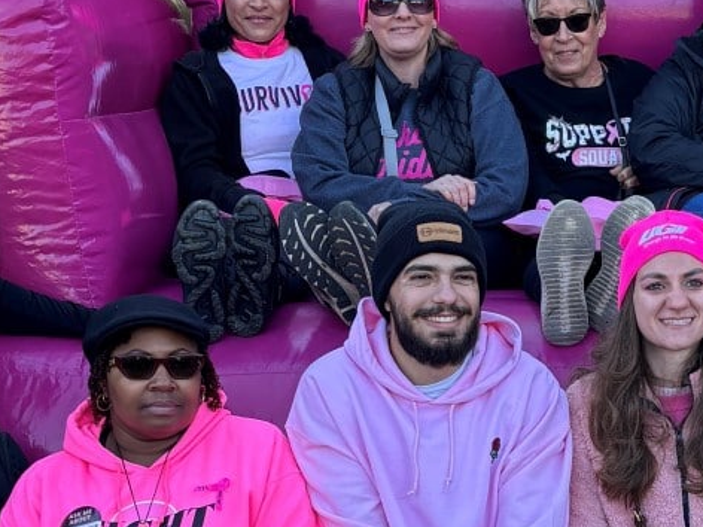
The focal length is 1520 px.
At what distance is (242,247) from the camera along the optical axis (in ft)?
12.3

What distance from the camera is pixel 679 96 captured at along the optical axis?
4.19m

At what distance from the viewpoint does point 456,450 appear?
317 centimetres

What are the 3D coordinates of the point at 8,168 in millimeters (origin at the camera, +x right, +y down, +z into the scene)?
(-821, -227, 3821)

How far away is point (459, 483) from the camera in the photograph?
3.16m

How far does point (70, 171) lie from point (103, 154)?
0.35 feet

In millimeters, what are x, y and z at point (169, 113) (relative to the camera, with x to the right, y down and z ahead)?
(-502, -417, 4360)

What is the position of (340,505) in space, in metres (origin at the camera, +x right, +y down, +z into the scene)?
(-0.02, 0.49, 3.13)

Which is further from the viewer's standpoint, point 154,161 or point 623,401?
point 154,161

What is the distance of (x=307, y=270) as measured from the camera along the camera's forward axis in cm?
368

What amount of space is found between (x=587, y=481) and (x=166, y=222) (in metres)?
1.53

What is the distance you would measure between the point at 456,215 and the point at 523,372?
0.37 m

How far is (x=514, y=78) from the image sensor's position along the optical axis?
14.8 feet

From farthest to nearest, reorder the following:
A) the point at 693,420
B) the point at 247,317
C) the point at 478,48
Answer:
the point at 478,48, the point at 247,317, the point at 693,420

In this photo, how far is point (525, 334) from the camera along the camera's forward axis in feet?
12.0

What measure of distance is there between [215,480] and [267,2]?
181 centimetres

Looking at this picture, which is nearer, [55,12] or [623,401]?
[623,401]

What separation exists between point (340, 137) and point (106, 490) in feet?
4.67

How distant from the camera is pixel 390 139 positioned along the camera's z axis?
4.22 metres

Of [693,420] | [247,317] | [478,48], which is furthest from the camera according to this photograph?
[478,48]

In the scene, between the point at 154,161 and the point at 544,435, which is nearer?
the point at 544,435

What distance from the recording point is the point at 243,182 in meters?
4.25

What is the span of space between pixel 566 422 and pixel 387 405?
377 millimetres
